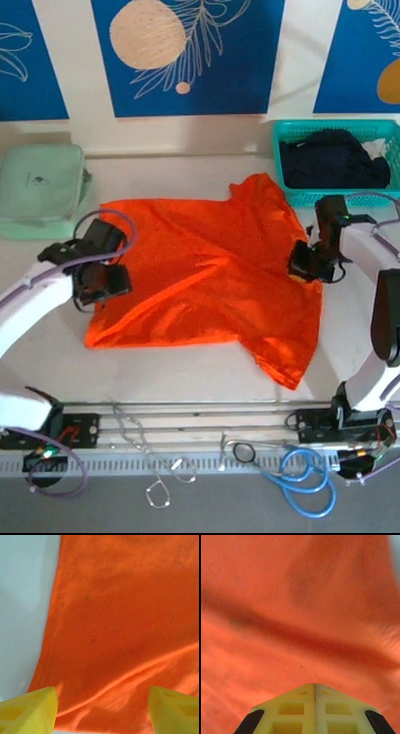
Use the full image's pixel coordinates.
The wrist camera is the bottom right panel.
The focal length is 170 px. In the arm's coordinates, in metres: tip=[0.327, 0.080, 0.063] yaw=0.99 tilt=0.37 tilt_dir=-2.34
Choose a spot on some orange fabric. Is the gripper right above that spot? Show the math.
Orange fabric: pixel (284, 595)
Where the gripper would land: (335, 653)
Offset right in the picture ≈ -0.044 m
Offset up in the picture ≈ 0.044 m
Picture right, in the arm's axes = (cos(yaw), sin(yaw)) = (cos(0.99), sin(0.99)) = (0.549, 0.836)
Picture up, in the arm's axes = (-sin(yaw), cos(yaw)) = (-0.836, 0.549)
Move = offset right × picture right + offset up × picture up = -0.044 × (0.549, 0.836) + 0.044 × (-0.836, 0.549) = (-0.061, -0.013) m
Goal = tip + move = (0.327, 0.080) + (-0.061, -0.013) = (0.266, 0.067) m
Distance to move = √((-0.061)² + (-0.013)²) = 0.062 m
Lined up (within 0.02 m)? 0.062 ≥ 0.02, so no
